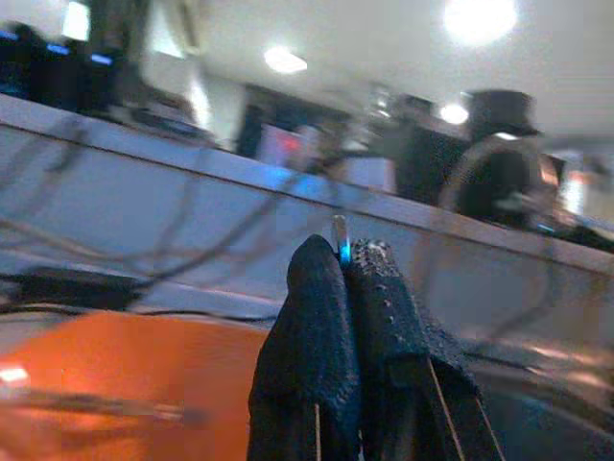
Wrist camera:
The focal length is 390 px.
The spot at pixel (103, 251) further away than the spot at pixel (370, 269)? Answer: Yes.
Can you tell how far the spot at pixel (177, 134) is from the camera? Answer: 50.0 cm.
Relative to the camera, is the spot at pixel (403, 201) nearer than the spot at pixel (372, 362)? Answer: No.
